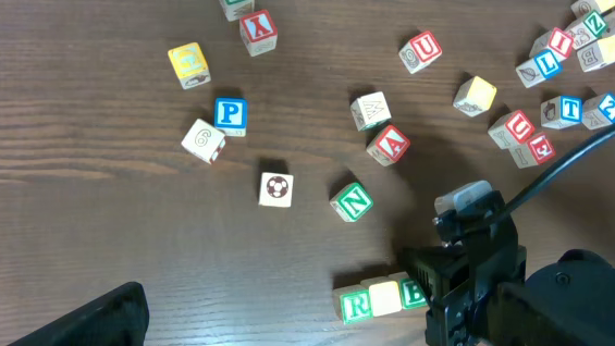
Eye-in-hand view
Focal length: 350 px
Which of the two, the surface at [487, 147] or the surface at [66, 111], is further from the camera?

the surface at [487, 147]

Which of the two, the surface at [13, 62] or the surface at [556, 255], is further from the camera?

the surface at [556, 255]

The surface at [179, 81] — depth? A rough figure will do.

roughly 37 centimetres

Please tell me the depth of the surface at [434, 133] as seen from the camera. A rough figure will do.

roughly 41 centimetres

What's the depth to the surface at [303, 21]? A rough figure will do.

roughly 40 centimetres

